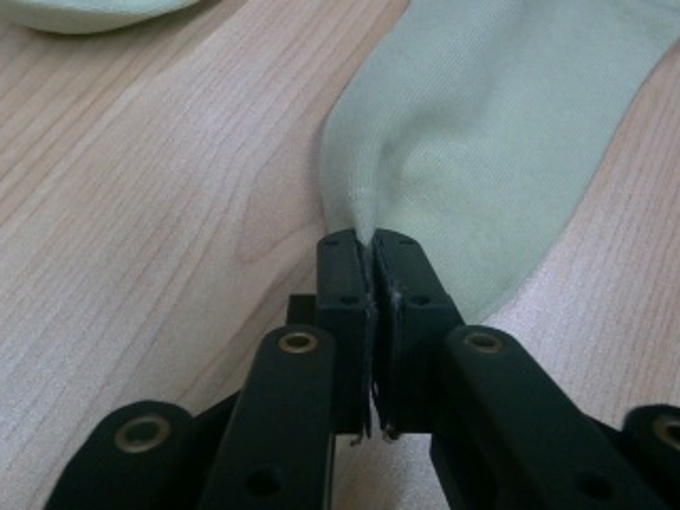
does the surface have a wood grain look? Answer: Yes, it does.
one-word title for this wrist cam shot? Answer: Grasp
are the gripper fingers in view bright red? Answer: No, they're black.
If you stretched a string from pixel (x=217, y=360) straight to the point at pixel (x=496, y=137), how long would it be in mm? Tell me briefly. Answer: Somewhere around 86 mm.
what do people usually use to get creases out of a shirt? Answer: An iron or a steamer.
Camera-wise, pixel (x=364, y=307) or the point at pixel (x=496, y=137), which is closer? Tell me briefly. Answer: pixel (x=364, y=307)
